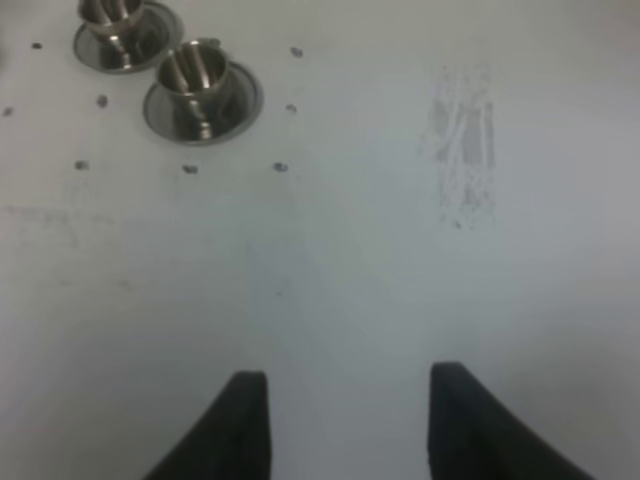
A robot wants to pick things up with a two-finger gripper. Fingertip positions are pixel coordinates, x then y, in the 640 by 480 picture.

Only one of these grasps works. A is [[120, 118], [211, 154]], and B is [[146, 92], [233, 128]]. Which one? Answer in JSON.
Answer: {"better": "B", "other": "misses"}

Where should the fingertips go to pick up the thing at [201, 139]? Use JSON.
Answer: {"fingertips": [[141, 110], [248, 115]]}

